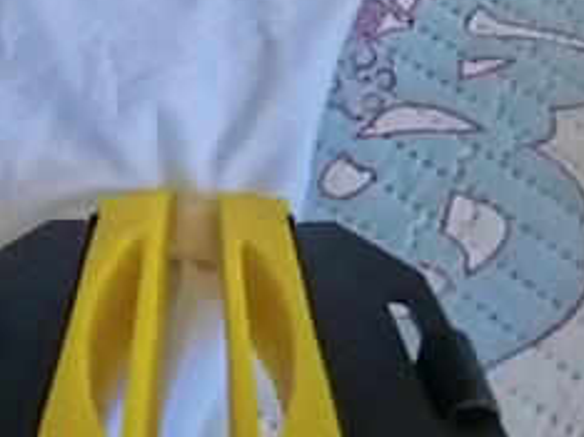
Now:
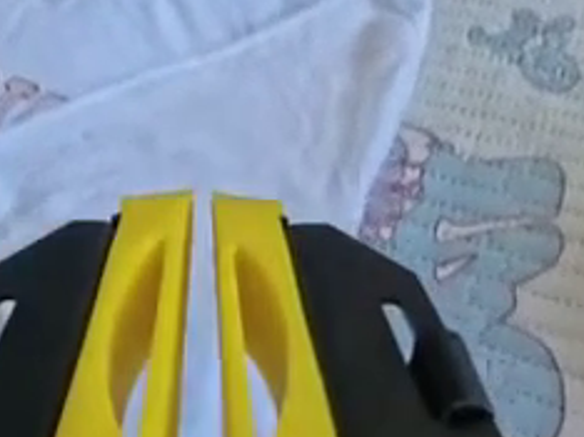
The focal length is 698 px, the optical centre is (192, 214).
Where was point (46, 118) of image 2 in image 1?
out of view
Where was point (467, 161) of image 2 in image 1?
out of view
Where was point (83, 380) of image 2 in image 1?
moved
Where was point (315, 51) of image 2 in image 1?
out of view
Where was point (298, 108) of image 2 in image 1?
out of view
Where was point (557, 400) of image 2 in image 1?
out of view
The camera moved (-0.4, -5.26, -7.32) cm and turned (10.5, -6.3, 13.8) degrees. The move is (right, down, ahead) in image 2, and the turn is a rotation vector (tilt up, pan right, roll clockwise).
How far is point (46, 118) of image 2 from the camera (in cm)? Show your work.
In image 1: out of view, so can't triangulate
Depth by eye ≈ 35.3 cm
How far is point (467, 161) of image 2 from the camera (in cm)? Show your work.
In image 1: out of view, so can't triangulate
Depth by eye ≈ 29.4 cm
